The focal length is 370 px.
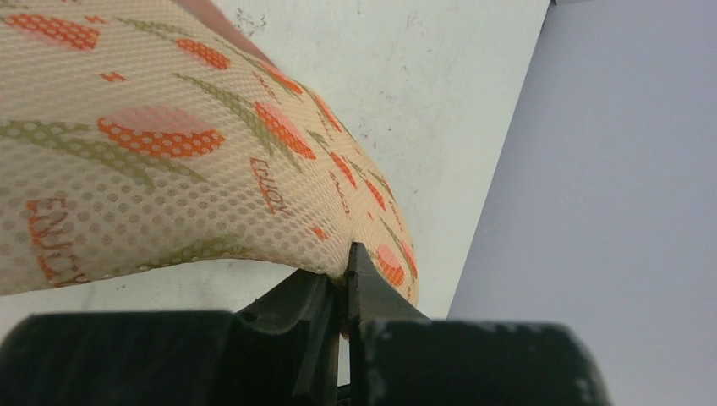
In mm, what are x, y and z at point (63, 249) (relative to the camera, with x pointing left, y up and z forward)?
(68, -10, 84)

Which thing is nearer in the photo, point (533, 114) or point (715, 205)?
point (715, 205)

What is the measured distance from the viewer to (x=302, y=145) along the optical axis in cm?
14.7

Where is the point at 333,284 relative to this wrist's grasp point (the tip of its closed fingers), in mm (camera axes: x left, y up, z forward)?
(2, -7, -37)

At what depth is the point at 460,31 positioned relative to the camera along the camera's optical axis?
491 millimetres

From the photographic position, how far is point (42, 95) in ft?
0.31

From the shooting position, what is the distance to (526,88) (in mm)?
718

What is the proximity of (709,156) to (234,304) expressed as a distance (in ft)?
2.21

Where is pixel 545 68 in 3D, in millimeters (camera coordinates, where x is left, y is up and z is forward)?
(-367, 268, 703)

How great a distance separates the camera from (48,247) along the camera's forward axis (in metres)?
0.08

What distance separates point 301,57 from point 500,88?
40.3 centimetres

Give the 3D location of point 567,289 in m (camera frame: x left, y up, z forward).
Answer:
(-0.352, -0.137, 0.604)

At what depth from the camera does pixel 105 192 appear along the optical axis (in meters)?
0.09

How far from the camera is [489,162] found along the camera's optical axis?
64.0cm

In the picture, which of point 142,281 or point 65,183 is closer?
point 65,183

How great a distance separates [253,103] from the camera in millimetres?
136

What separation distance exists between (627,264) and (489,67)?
1.223 feet

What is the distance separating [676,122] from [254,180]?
0.70 meters

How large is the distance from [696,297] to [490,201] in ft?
1.08

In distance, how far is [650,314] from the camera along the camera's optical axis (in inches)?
20.88

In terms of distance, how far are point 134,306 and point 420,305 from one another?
16.54 inches

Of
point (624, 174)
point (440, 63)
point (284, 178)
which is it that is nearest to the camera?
point (284, 178)

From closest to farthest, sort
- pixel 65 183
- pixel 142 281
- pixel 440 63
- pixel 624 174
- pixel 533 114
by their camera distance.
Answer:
pixel 65 183 → pixel 142 281 → pixel 440 63 → pixel 624 174 → pixel 533 114

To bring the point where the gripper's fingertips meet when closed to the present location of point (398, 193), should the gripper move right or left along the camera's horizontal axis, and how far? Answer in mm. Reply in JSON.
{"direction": "right", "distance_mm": 60}

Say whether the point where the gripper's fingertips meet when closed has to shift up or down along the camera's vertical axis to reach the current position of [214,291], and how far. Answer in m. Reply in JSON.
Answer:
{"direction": "down", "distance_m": 0.058}

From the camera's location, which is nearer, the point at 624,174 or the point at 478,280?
the point at 624,174

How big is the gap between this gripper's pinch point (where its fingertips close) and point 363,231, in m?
0.01
